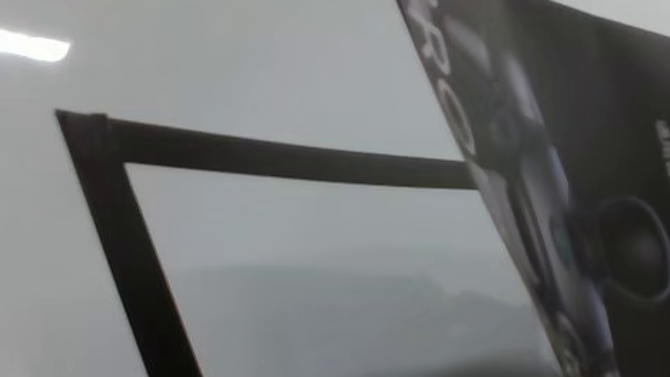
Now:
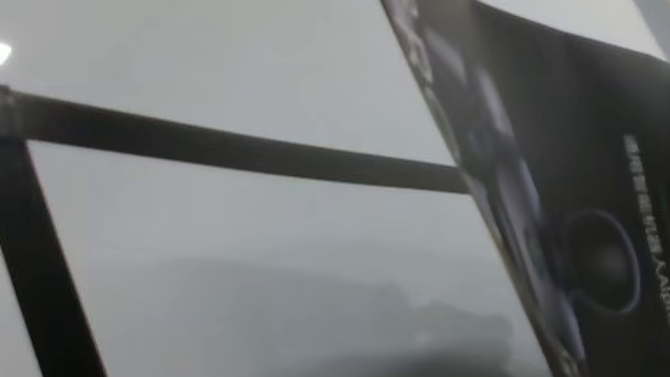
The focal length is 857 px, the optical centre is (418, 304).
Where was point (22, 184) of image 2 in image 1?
[122, 204]
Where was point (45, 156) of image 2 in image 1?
[140, 178]
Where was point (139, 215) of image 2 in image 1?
[222, 227]
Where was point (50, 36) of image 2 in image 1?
[139, 65]
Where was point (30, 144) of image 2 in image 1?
[127, 166]
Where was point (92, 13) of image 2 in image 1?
[174, 40]
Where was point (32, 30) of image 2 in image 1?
[123, 60]
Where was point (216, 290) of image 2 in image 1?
[291, 293]
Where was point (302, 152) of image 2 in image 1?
[364, 160]
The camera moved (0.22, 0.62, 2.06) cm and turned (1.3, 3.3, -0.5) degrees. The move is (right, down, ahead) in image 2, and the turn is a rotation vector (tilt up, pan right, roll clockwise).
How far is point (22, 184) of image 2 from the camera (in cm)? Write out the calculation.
Match in image 1: (122, 204)
Lens distortion: small
Without the rotation = (122, 204) rotated by (-1.3, -3.3, 0.5) degrees = (67, 219)
Disparity in x = 67 - 22 = 45 px
Pixels from centre = 67 - 418 = -351 px
Depth = (focal length · move right - pixels from centre · move ahead) / disparity = (857 · 0.22 - (-351) · 2.06) / 45 = (188.54 - (-723.06)) / 45 = 911.6 / 45 = 20.3 cm
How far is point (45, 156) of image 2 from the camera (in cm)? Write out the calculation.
Match in image 1: (140, 178)
Lens distortion: small
Without the rotation = (140, 178) rotated by (-1.3, -3.3, 0.5) degrees = (86, 193)
Disparity in x = 86 - 45 = 41 px
Pixels from centre = 86 - 418 = -332 px
Depth = (focal length · move right - pixels from centre · move ahead) / disparity = (857 · 0.22 - (-332) · 2.06) / 41 = (188.54 - (-683.92)) / 41 = 872.46 / 41 = 21.3 cm
